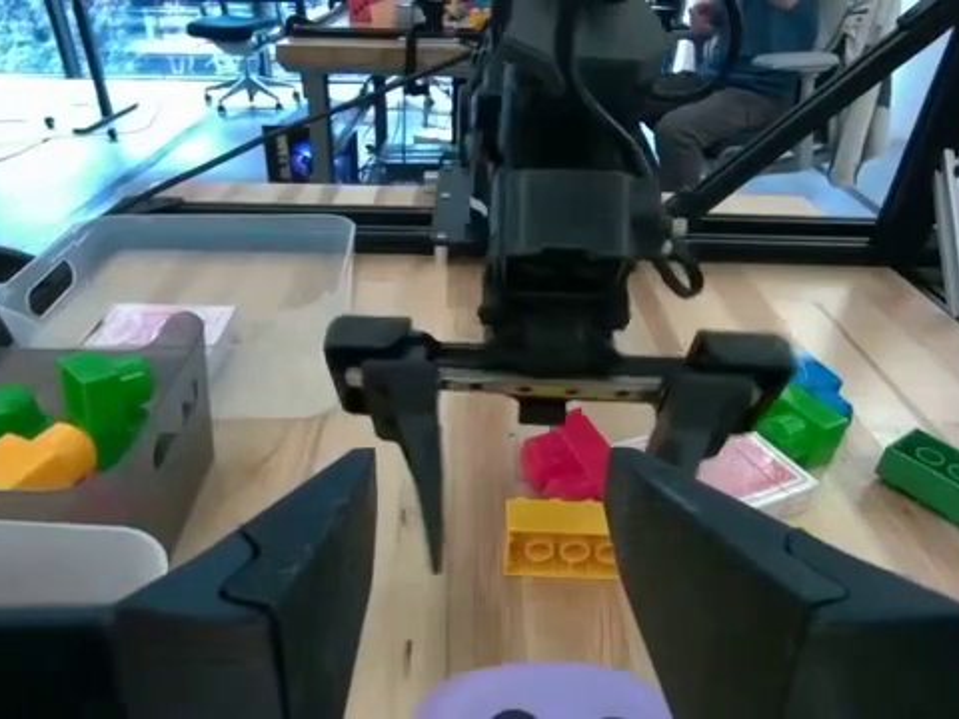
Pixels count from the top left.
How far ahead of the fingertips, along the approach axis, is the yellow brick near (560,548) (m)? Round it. approximately 0.15 meters
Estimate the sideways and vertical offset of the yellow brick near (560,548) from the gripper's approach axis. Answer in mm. 43 millimeters right; 123 millimeters down
